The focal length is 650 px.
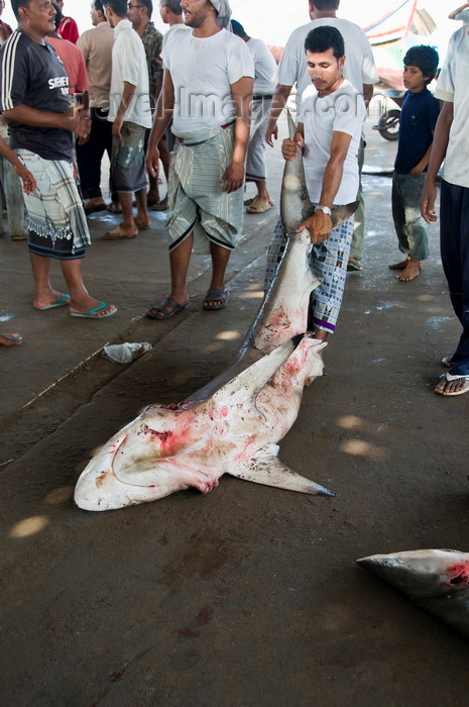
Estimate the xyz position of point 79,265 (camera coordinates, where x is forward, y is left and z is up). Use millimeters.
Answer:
(4496, 1074, 610)

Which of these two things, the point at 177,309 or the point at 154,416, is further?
the point at 177,309

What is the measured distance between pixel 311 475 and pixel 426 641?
0.93m

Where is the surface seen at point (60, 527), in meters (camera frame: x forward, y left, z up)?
(2.50, 0.67, -0.67)

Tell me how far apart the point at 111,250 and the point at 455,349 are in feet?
10.8

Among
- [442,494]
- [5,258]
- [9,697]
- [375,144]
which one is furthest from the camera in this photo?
[375,144]

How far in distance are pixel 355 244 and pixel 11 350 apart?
9.43ft

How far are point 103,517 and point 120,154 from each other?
444 centimetres

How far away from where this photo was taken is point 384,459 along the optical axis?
290cm

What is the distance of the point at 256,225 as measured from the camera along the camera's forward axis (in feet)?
22.3

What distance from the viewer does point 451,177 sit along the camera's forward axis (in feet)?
11.0

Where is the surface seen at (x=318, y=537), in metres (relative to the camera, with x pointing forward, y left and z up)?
(2.42, -0.31, -0.69)

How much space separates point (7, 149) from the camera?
155 inches

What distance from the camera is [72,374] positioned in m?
3.75

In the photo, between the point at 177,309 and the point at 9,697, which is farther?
the point at 177,309

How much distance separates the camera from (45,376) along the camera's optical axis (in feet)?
12.1

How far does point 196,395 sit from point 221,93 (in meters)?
2.28

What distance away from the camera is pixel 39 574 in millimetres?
2275

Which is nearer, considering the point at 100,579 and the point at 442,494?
the point at 100,579

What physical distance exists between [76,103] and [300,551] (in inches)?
149

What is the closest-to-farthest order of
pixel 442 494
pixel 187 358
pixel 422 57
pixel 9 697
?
1. pixel 9 697
2. pixel 442 494
3. pixel 187 358
4. pixel 422 57

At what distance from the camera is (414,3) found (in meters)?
15.8

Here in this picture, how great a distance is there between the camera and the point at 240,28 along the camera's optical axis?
21.5 ft
